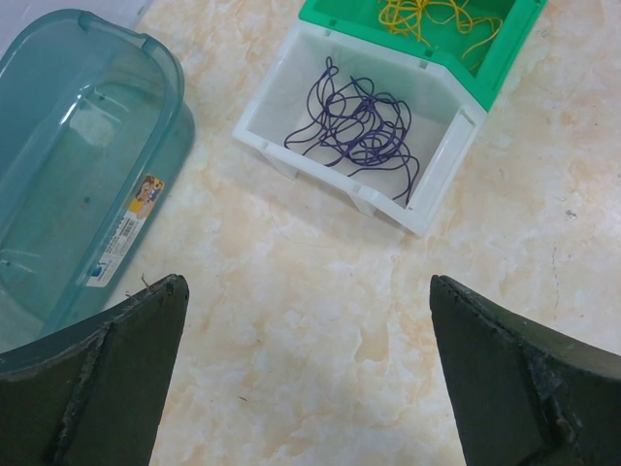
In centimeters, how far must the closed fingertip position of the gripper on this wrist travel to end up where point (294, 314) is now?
25.7

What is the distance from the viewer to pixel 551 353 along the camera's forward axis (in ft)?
0.264

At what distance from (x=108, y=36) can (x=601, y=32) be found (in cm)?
47.6

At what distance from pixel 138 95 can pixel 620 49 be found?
19.71 inches

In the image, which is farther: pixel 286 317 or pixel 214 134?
pixel 214 134

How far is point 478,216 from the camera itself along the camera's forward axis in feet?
1.213

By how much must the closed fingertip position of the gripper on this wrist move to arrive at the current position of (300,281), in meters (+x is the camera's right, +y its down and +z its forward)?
(-0.009, 0.027, 0.255)

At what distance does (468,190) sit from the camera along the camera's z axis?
1.236ft

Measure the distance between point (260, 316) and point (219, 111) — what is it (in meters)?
0.232

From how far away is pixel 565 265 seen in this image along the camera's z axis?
344 millimetres

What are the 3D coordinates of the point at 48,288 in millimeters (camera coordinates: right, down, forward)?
(-310, 66, 488)

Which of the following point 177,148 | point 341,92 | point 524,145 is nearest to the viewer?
point 524,145

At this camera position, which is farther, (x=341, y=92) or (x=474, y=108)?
(x=341, y=92)

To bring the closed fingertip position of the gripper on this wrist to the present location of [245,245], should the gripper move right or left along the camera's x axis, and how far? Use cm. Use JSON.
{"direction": "left", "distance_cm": 6.4}

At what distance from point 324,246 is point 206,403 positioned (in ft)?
0.630

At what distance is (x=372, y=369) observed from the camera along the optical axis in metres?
0.370

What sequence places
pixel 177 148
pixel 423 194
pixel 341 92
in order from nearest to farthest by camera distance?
1. pixel 423 194
2. pixel 341 92
3. pixel 177 148

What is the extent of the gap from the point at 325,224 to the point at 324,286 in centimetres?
6.0

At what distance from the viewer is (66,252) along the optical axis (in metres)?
0.491

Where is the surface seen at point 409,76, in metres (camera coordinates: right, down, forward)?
(0.082, -0.129, 0.344)

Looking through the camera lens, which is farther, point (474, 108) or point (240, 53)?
point (240, 53)

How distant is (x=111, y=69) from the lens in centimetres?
50.0

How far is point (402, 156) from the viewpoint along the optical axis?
39.0cm

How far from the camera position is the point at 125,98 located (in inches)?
20.08

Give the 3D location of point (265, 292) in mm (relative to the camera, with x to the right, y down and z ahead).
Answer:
(-44, 58, 412)

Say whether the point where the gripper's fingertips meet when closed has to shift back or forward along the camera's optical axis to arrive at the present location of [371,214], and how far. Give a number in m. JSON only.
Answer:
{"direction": "forward", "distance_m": 0.243}
